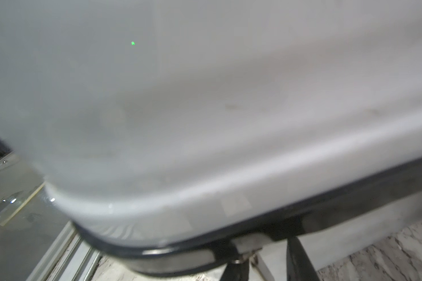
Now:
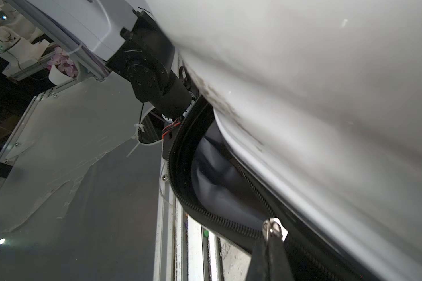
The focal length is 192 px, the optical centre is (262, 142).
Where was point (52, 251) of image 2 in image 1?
out of view
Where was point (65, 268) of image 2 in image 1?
out of view
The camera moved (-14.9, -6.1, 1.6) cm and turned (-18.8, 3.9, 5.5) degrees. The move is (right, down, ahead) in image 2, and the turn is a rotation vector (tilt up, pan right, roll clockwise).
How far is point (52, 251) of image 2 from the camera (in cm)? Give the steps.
Same point in image 1: out of view, so can't triangulate
Estimated depth: about 30.7 cm
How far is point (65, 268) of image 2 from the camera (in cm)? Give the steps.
Same point in image 1: out of view, so can't triangulate
Estimated depth: about 28.6 cm
